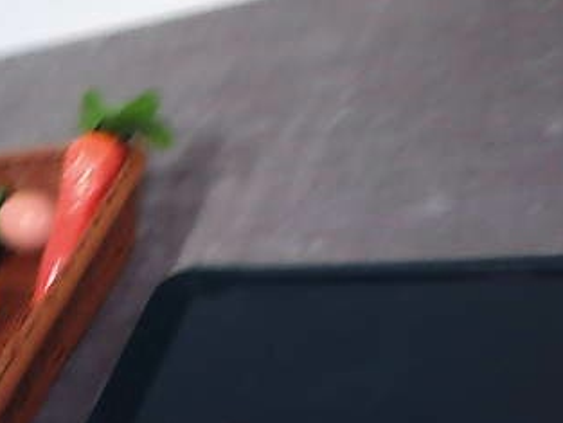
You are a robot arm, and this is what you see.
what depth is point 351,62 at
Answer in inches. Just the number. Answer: 25.9
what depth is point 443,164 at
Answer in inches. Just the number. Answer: 20.4
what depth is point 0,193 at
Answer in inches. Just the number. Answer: 24.0
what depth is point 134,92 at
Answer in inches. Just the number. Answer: 29.9
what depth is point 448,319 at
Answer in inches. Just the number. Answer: 16.4
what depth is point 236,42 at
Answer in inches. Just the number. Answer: 30.0
